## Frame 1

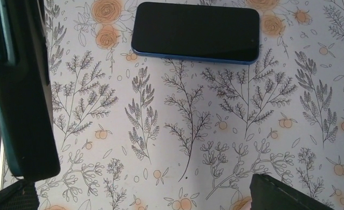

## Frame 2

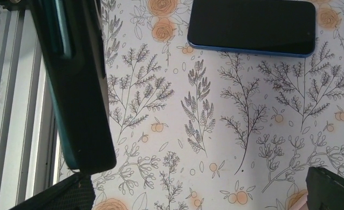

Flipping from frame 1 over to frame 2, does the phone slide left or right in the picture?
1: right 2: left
1
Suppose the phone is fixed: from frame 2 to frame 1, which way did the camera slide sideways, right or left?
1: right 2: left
1
